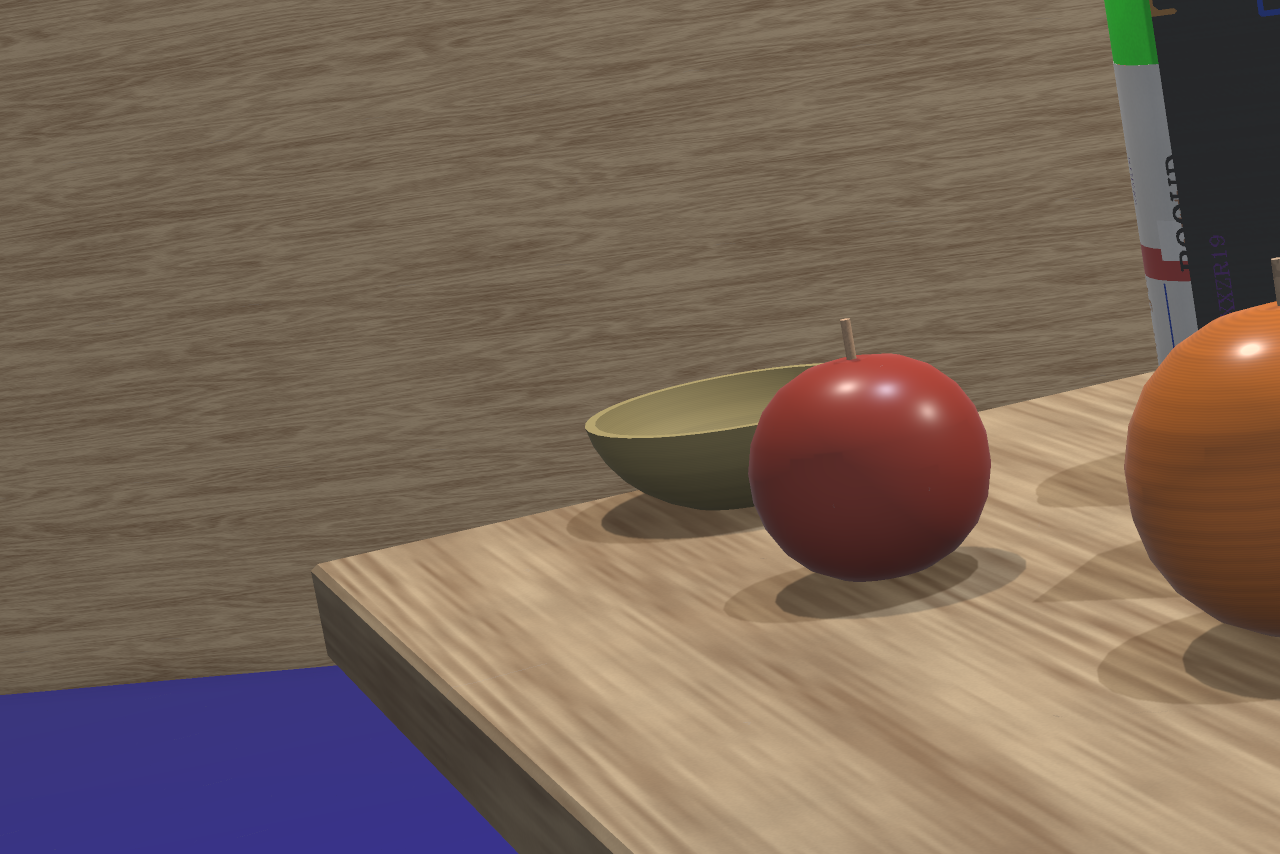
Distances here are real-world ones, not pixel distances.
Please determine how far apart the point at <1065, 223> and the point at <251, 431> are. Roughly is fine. Looks like 1.1 m.
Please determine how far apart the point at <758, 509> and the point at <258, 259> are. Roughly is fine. Looks like 3.7 m.
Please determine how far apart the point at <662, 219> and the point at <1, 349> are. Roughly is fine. Looks like 1.0 m.
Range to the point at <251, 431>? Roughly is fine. The camera is 4.6 m from the point at <251, 431>.
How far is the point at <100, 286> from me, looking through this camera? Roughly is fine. It's about 4.6 m away.
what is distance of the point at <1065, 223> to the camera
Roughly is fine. Around 4.1 m.
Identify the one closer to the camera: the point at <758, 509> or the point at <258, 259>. Going with the point at <758, 509>.
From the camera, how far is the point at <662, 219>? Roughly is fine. The camera is 4.3 m from the point at <662, 219>.
